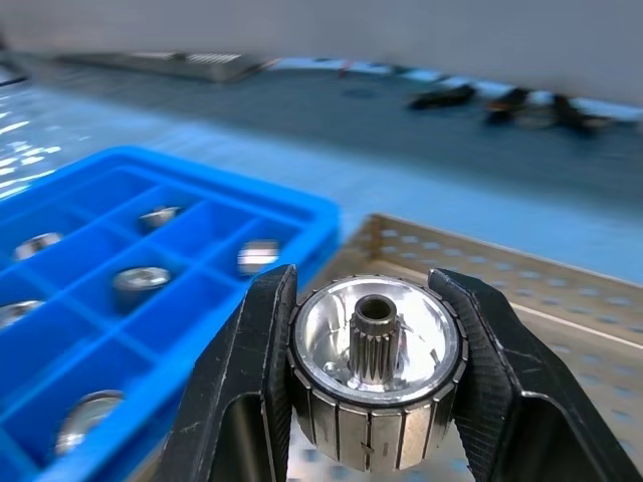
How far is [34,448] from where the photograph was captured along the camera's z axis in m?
0.170

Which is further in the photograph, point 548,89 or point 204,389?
point 548,89

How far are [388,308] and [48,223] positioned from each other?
30.6 centimetres

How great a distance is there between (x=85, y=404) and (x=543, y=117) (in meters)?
0.515

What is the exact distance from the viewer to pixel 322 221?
0.229 meters

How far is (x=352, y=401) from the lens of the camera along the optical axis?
6.7 centimetres

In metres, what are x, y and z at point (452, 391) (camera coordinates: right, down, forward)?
(0.024, 0.026, 0.069)

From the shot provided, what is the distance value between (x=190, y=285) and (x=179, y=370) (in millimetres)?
76

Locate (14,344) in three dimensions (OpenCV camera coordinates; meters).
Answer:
(-0.155, 0.052, 0.201)

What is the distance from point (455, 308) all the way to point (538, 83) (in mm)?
537

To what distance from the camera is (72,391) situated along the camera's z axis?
180 mm

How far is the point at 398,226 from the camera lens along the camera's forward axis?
262 millimetres

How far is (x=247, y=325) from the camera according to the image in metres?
0.071

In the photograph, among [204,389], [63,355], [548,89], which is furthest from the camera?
[548,89]

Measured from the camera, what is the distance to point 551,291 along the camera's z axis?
0.743 feet

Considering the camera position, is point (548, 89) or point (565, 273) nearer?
point (565, 273)

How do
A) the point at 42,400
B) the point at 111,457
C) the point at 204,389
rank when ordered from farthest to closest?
the point at 42,400 → the point at 111,457 → the point at 204,389

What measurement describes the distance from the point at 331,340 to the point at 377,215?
0.191m

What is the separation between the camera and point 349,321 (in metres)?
0.074

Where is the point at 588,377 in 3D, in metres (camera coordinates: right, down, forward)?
(0.138, 0.068, 0.197)

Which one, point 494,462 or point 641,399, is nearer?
point 494,462

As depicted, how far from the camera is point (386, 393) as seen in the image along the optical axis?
0.218 feet
